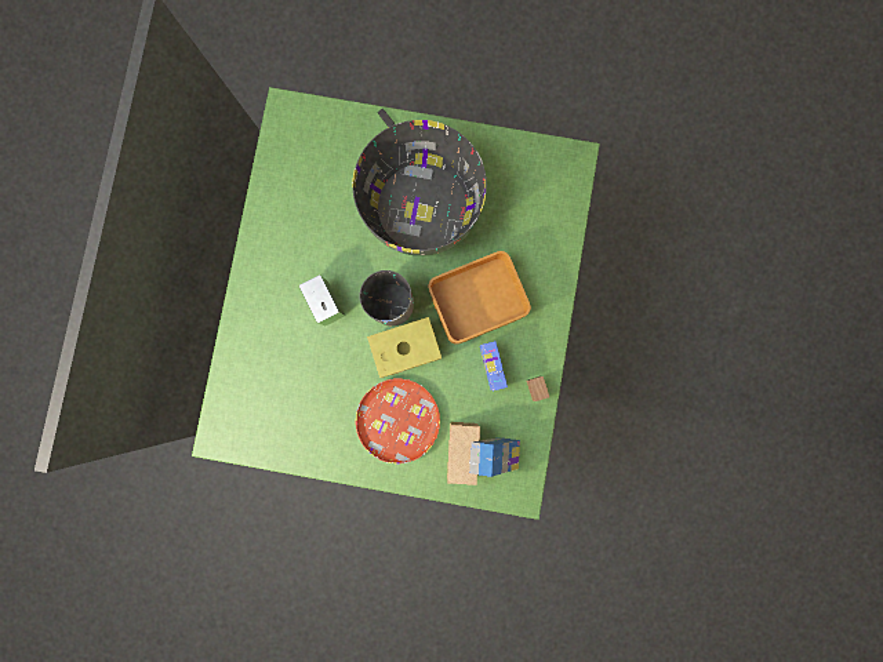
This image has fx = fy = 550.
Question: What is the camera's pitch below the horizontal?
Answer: 86°

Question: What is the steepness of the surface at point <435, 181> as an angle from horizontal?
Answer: 0°

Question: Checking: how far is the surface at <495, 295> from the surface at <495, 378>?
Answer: 0.18 metres

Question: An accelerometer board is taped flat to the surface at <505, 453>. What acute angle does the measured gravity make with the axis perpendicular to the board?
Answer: 60°

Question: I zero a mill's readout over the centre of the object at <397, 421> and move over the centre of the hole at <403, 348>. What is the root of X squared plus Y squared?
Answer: 0.15 metres

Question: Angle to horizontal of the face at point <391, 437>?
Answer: 0°

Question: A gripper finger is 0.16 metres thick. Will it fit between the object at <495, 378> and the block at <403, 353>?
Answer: no

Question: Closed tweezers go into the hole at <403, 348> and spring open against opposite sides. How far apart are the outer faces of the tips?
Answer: 0.03 metres

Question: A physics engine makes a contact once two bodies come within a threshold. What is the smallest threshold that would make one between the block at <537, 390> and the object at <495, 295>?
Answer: 0.12 metres

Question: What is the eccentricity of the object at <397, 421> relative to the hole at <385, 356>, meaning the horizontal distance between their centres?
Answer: 0.13 metres

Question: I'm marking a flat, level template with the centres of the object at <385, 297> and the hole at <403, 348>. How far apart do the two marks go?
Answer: 0.10 metres

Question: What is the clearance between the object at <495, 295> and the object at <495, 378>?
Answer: 0.02 metres

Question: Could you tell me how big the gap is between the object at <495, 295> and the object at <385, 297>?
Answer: 0.03 metres

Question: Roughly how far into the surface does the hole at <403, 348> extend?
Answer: 0.03 metres

